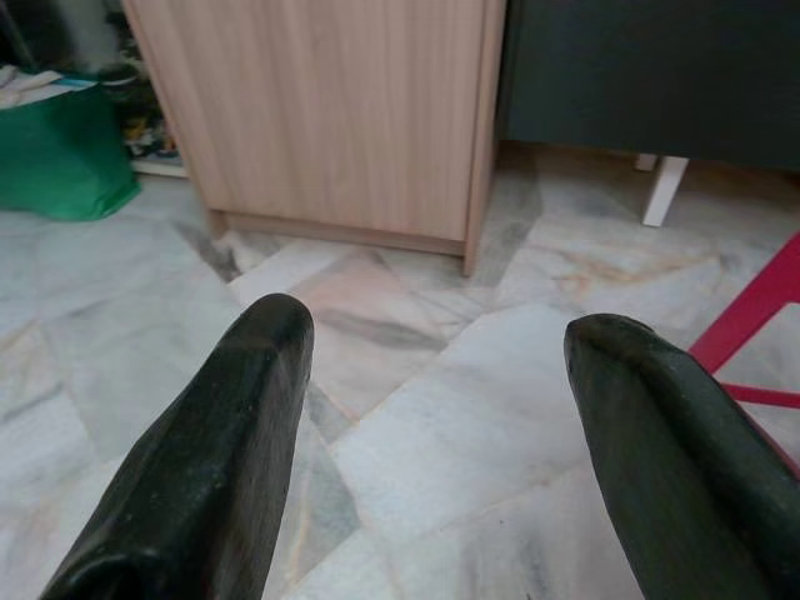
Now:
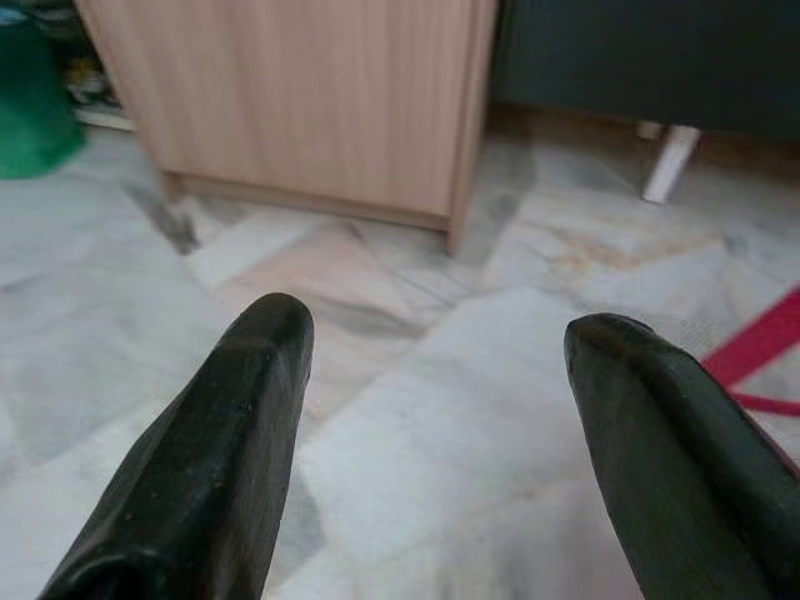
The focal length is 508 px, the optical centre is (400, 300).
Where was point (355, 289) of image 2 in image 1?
[381, 308]
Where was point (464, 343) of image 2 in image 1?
[481, 353]
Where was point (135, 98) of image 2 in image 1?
[189, 148]
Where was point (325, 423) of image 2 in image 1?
[358, 423]
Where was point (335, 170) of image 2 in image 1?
[362, 203]
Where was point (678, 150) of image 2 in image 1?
[670, 179]
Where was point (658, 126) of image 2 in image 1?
[653, 158]
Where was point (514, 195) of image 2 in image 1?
[523, 223]
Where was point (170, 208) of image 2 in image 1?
[215, 242]
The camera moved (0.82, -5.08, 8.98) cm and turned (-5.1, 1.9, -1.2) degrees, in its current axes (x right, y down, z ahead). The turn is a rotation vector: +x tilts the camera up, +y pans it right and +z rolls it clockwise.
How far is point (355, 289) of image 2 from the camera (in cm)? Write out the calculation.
In image 1: (381, 308)
Lens distortion: small
Corrected for the turn = (381, 308) rotated by (5.1, -1.9, 1.2) degrees = (364, 262)
Parallax in y = 262 - 289 = -27 px
Pixels from centre = 262 - 300 = -38 px
Depth = (focal length * move down - pixels from centre * move ahead) / parallax = (508 * (-5.08) - (-38) * 8.98) / (-27) = (-2580.64 - (-341.24)) / (-27) = -2239.4 / (-27) = 82.9 cm
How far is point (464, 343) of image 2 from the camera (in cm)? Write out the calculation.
In image 1: (481, 353)
Lens distortion: small
Corrected for the turn = (481, 353) rotated by (5.1, -1.9, 1.2) degrees = (463, 309)
Parallax in y = 309 - 343 = -34 px
Pixels from centre = 309 - 300 = 9 px
Depth = (focal length * move down - pixels from centre * move ahead) / parallax = (508 * (-5.08) - 9 * 8.98) / (-34) = (-2580.64 - 80.82) / (-34) = -2661.46 / (-34) = 78.3 cm
